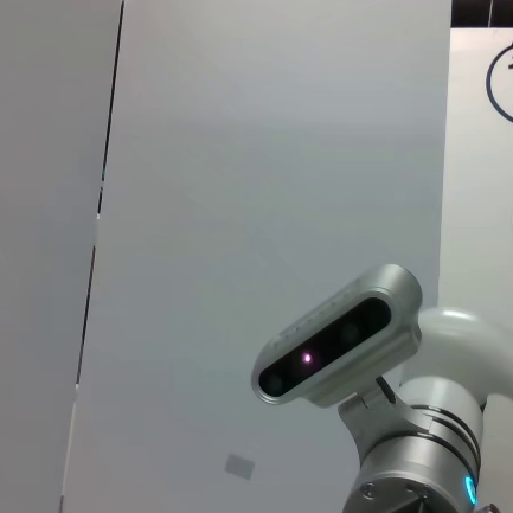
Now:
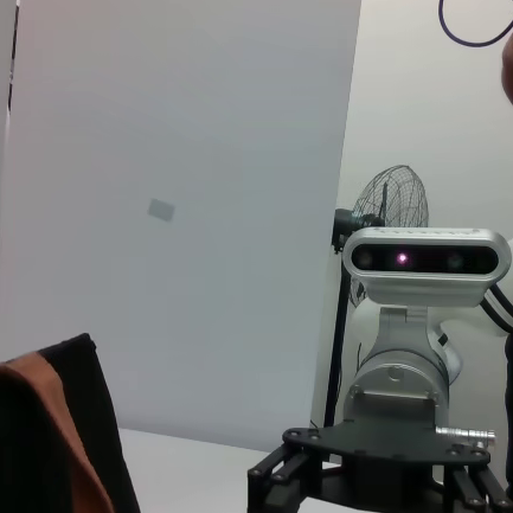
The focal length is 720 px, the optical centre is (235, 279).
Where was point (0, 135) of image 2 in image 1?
[70, 390]
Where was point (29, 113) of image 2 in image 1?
[100, 365]
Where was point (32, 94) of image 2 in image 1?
[104, 345]
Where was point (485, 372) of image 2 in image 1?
out of view
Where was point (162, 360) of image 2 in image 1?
out of view
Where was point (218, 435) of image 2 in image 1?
out of view
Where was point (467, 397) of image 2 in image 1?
out of view
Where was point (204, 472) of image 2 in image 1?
out of view
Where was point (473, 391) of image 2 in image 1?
out of view
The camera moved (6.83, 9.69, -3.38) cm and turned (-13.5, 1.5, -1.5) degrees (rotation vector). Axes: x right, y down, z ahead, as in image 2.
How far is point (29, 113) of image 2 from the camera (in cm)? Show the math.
Same point in image 1: (100, 365)
Lens distortion: small
With the camera's turn undone = (100, 365) rotated by (13.5, -1.5, 1.5) degrees = (80, 191)
Parallax in y = 191 - 113 = 78 px
Pixels from centre = 191 - 279 = -88 px
Depth = (focal length · move down - pixels from centre · move ahead) / parallax = (720 · 9.69 - (-88) · (-3.38)) / 78 = (6976.8 - 297.44) / 78 = 6679.36 / 78 = 85.6 cm
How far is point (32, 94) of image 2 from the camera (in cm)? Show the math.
Same point in image 1: (104, 345)
Lens distortion: small
With the camera's turn undone = (104, 345) rotated by (13.5, -1.5, 1.5) degrees = (84, 171)
Parallax in y = 171 - 94 = 77 px
Pixels from centre = 171 - 279 = -108 px
Depth = (focal length · move down - pixels from centre · move ahead) / parallax = (720 · 9.69 - (-108) · (-3.38)) / 77 = (6976.8 - 365.04) / 77 = 6611.76 / 77 = 85.9 cm
